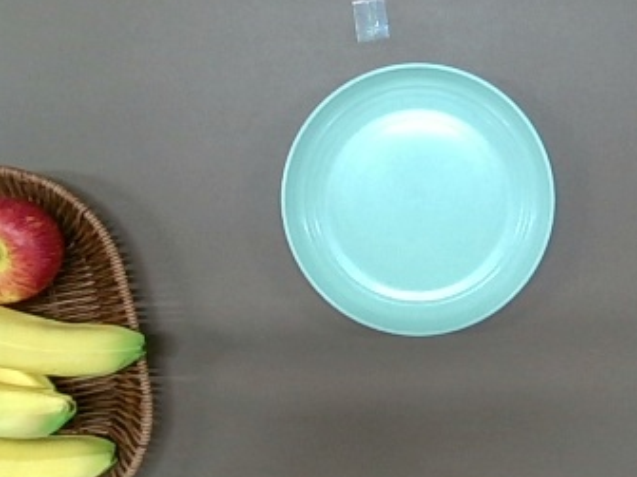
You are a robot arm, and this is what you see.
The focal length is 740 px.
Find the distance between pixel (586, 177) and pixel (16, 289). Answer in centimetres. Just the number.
41.2
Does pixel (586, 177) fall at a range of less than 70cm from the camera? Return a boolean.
True
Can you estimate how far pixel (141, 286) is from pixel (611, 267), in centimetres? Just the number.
36.1
